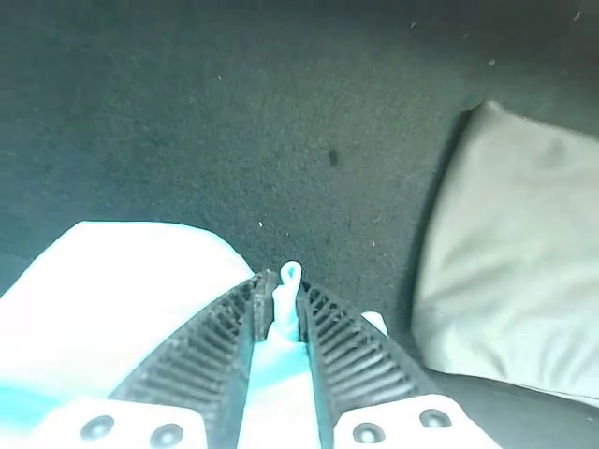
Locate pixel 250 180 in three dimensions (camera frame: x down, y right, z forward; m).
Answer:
(-0.024, -0.028, 0.265)

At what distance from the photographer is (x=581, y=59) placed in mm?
267

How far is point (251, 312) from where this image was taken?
11.6 cm

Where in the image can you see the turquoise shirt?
(131, 289)

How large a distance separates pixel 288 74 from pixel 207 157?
7.2 centimetres

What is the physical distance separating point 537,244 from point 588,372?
0.08 metres

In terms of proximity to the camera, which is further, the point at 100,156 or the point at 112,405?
the point at 100,156

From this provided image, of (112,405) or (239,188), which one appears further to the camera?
(239,188)

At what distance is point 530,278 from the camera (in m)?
0.26

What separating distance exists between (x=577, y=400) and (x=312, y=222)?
0.19 meters

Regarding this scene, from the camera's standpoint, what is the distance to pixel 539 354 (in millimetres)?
252

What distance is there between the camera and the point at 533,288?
0.26 metres

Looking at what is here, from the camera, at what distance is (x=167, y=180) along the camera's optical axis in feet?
0.87

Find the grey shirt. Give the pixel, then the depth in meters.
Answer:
(515,282), 0.257 meters

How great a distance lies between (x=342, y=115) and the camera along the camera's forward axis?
26.5 centimetres

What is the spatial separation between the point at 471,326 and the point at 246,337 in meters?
0.18

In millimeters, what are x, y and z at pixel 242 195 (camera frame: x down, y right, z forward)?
(-14, -32, 265)

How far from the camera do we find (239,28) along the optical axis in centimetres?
26.4

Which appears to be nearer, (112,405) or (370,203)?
(112,405)
